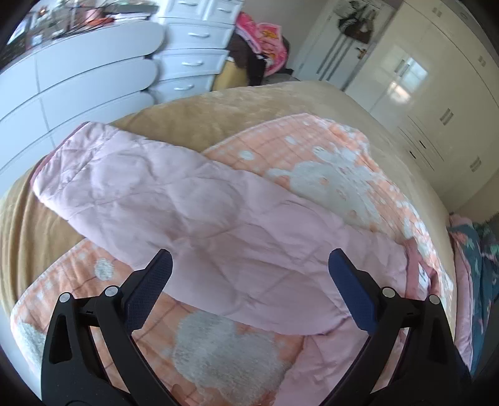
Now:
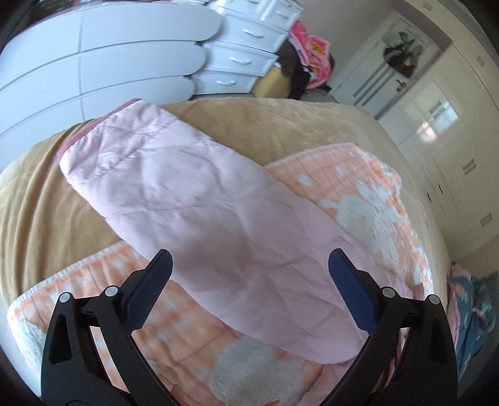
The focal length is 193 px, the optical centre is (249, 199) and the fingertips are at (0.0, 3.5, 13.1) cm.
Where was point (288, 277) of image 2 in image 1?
[223, 244]
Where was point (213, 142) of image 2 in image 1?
[148, 141]
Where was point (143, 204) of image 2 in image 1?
[92, 202]
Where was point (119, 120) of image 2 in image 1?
[72, 143]
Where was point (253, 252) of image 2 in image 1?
[185, 225]
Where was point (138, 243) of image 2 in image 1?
[89, 233]
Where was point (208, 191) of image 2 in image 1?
[141, 180]
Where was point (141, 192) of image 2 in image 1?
[90, 193]
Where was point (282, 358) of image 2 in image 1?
[246, 333]
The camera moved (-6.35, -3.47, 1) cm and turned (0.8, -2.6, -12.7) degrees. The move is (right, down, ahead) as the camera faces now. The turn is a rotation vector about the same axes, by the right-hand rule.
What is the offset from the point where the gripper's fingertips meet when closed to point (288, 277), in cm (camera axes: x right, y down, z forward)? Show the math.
In image 1: (223, 244)
Lens distortion: small
With the camera's turn undone = (223, 244) rotated by (-0.8, 2.6, 12.7) degrees = (222, 241)
Parallax in x = 222 - 288 = -66 px
Pixels from centre = 222 - 249 = -27 px
Depth = (focal length · move right - pixels from centre · move ahead) / parallax = (193 · (-6.35) - (-27) · 1) / (-66) = (-1225.55 - (-27)) / (-66) = -1198.55 / (-66) = 18.2 cm
Right of the camera ≈ 4.0 cm
Down from the camera ≈ 7.9 cm
Offset = (right, down, depth) - fingertips = (4.0, 7.9, 18.2) - (0.0, 3.5, 13.1) = (4.0, 4.4, 5.1) cm
Between the fingers? no
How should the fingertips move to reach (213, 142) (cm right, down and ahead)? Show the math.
In image 1: (148, 141)
Lens distortion: too large to triangulate
Estimated depth ≈ 22.6 cm
Right of the camera ≈ -4.4 cm
Down from the camera ≈ -6.9 cm
Offset = (right, down, depth) - fingertips = (-4.4, -6.9, 22.6) - (0.0, 3.5, 13.1) = (-4.4, -10.4, 9.5) cm
Between the fingers? no
